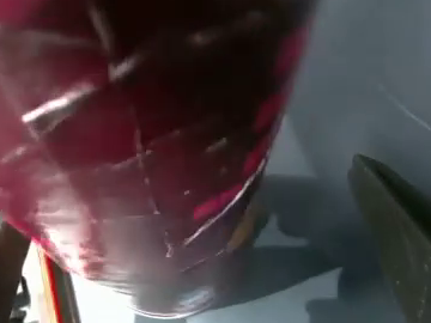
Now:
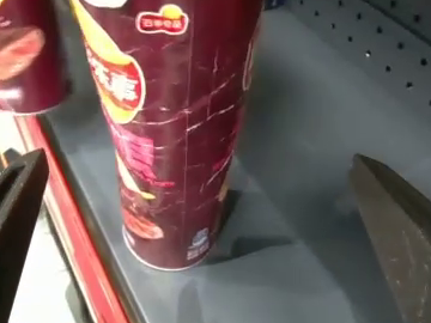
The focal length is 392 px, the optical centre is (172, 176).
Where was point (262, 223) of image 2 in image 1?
[316, 244]
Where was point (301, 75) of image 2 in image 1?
out of view
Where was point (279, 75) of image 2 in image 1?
out of view
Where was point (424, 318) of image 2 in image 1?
on the gripper
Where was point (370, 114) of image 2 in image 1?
out of view
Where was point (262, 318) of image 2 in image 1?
out of view
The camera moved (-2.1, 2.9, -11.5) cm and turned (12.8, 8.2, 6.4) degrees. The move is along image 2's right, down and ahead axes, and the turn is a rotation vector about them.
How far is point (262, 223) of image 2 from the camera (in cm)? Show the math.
In image 1: (316, 244)
Lens distortion: small
Corrected for the turn = (316, 244) rotated by (-12.8, -8.2, -6.4) degrees = (273, 320)
Disparity in y = 320 - 223 = 97 px
Pixels from centre = 320 - 176 = 144 px
Depth = (focal length * move down - pixels from centre * move ahead) / disparity = (392 * 2.9 - 144 * (-11.5)) / 97 = (1136.8 - (-1656)) / 97 = 2792.8 / 97 = 28.8 cm
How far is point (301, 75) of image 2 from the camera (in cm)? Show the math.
In image 1: out of view, so can't triangulate
Estimated depth: about 37.8 cm
